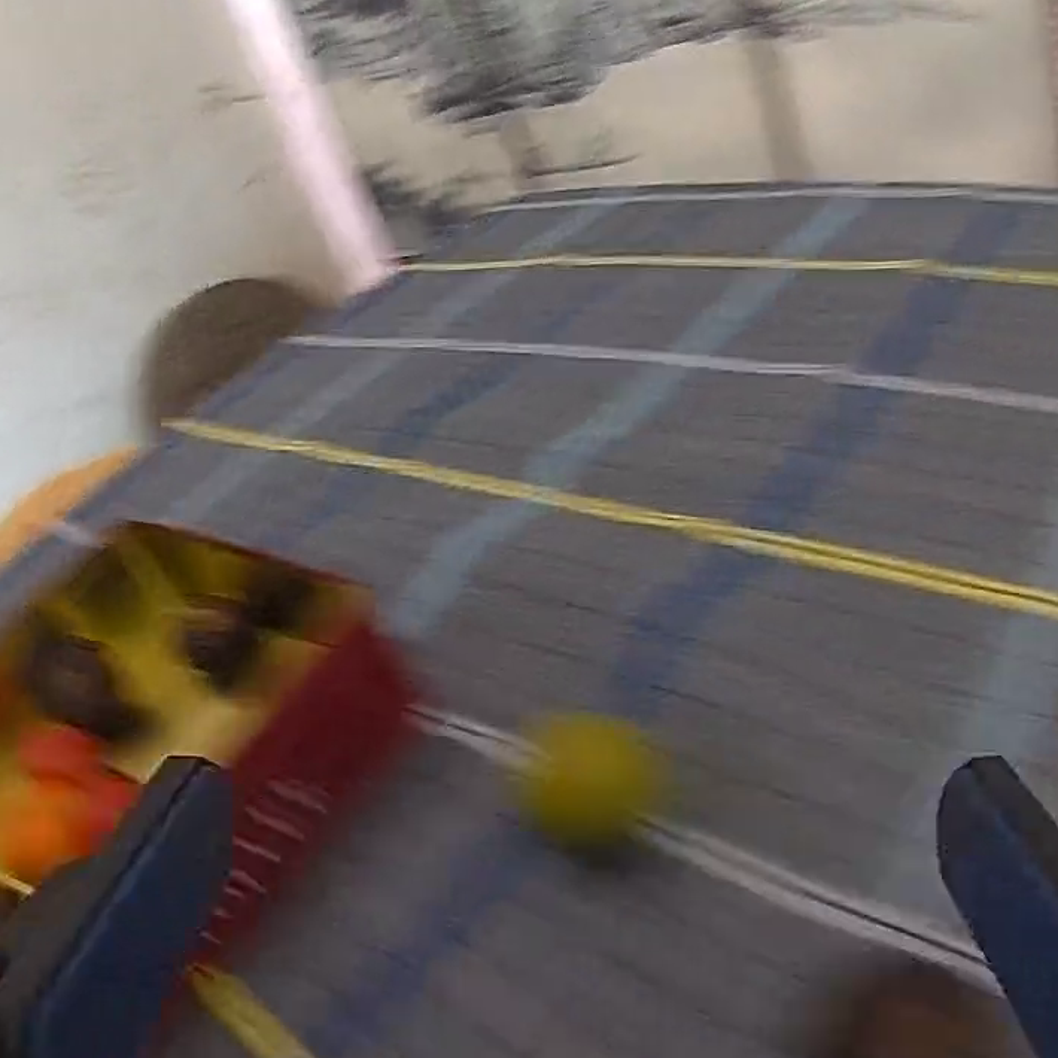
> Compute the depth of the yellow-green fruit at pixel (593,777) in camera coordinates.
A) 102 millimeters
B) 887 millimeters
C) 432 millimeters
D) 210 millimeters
D
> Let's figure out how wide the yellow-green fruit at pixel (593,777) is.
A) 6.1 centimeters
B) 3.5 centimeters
B
